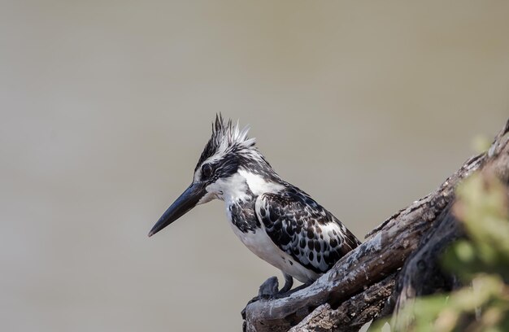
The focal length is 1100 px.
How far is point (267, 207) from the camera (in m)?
0.848
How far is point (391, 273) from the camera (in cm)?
66.9
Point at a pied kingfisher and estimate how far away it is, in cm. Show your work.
Location: (263, 209)
Opposite edges: (201, 157), (331, 266)
Size in the image = √((331 − 201)² + (266 − 157)²) = 170 px
Actual size ≈ 13.3 cm
Depth = focal length × actual size ÷ size in the image = 1100 × 13.3 ÷ 170 = 86.1 cm
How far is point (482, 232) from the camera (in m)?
0.463
